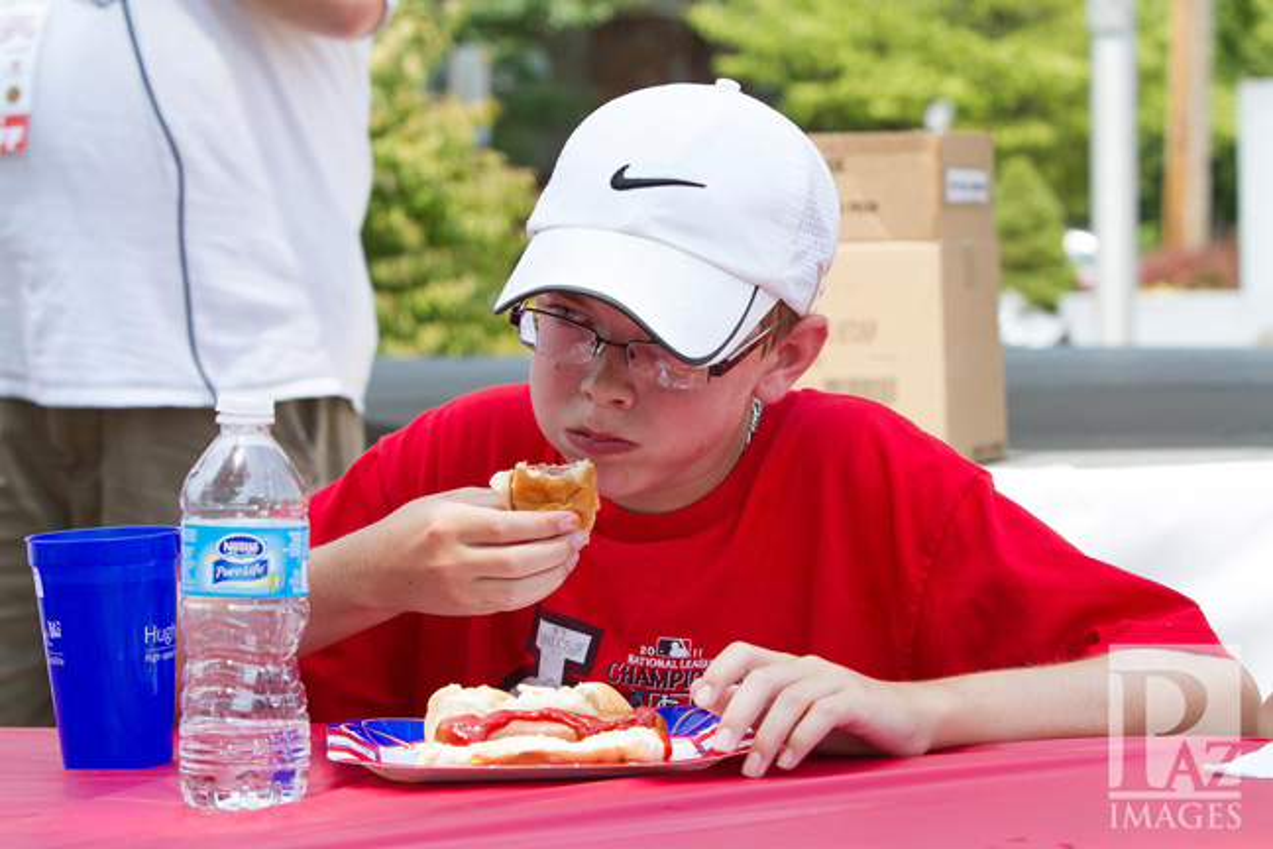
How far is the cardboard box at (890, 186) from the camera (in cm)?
308.6
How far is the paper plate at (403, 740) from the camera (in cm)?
194.1
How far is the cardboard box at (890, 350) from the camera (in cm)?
309.9
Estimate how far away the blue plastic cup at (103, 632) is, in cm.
193.7
